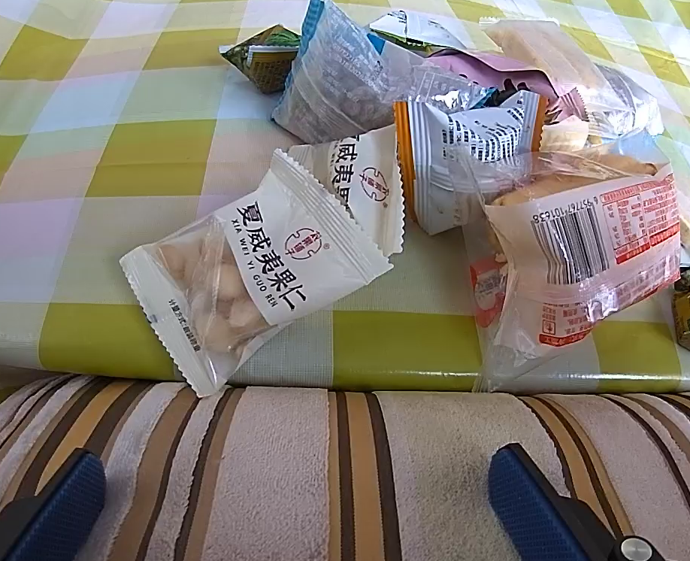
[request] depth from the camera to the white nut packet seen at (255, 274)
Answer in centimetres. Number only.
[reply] 14.9
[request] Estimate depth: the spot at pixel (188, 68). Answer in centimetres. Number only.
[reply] 25.0
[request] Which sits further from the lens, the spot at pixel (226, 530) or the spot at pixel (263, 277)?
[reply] spot at pixel (263, 277)
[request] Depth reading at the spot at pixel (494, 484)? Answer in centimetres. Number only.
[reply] 10.1
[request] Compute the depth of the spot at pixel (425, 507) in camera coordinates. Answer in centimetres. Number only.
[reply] 9.9
